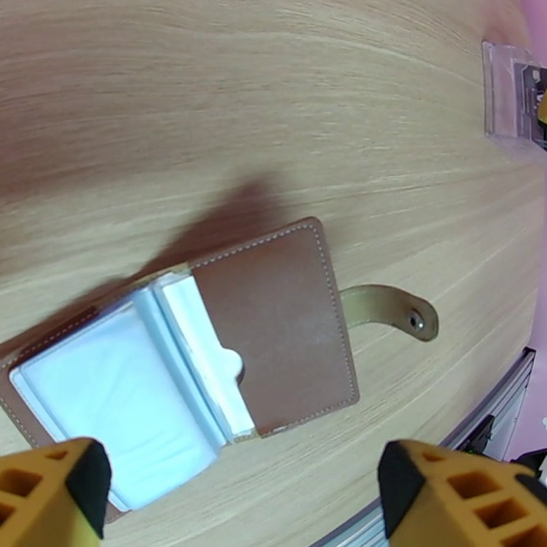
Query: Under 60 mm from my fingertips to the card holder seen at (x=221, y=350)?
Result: No
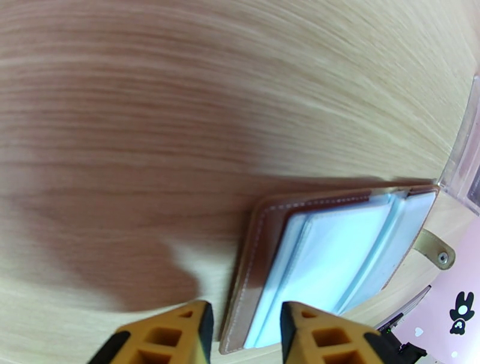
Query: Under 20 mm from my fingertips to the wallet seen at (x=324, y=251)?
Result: No
